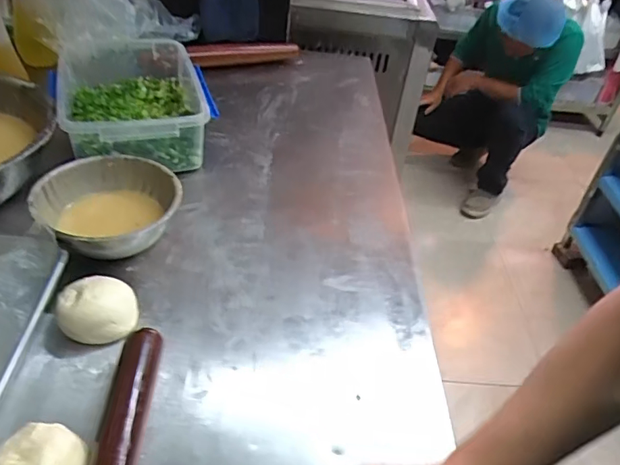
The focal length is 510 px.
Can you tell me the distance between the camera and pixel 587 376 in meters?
0.368

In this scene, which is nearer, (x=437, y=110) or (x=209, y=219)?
(x=209, y=219)

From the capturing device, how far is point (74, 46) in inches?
39.55

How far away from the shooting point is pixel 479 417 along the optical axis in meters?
1.424

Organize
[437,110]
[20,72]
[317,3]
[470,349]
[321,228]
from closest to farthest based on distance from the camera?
[321,228] → [20,72] → [317,3] → [470,349] → [437,110]

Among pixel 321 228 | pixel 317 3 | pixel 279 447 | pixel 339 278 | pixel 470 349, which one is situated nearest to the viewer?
pixel 279 447

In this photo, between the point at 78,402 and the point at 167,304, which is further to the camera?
the point at 167,304

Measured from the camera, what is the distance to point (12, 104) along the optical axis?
80.0 cm

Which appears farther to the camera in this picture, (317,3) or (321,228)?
(317,3)

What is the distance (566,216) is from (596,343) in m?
2.101

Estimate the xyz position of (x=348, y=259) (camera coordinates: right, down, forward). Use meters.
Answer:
(0.050, 0.035, 0.678)

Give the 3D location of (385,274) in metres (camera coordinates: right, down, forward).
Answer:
(0.097, 0.054, 0.664)

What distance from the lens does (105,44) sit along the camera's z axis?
3.297 ft

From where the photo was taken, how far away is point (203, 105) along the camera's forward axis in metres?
0.804

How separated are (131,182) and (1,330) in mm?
261

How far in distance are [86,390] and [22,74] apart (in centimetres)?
66.1

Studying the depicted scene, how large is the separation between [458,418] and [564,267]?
0.943 metres

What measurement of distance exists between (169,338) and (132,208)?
230 millimetres

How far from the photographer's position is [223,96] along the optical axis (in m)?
1.027

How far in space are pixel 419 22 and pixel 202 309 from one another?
1.033m

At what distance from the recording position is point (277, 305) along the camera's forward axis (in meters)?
0.603

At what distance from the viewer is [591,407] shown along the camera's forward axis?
14.19 inches

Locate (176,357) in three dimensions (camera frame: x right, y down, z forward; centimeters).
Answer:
(-14.1, 13.2, 54.5)
